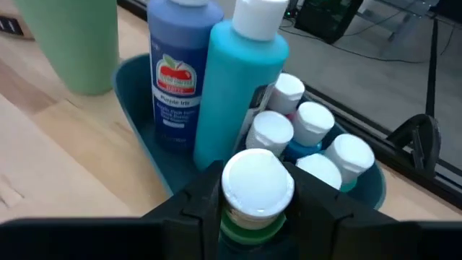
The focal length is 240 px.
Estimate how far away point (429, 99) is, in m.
2.220
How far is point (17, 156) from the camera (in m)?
0.207
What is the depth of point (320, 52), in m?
2.381
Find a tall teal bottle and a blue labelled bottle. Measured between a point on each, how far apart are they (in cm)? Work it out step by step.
Tall teal bottle: at (247, 46), depth: about 13.2 cm
Blue labelled bottle: at (182, 19), depth: about 14.3 cm
Offset in the image plane: about 4.5 cm
Depth offset = 14.3 - 13.2 = 1.1 cm
Total distance = sqrt(offset in the image plane^2 + depth offset^2) = sqrt(4.5^2 + 1.1^2) = 4.6 cm
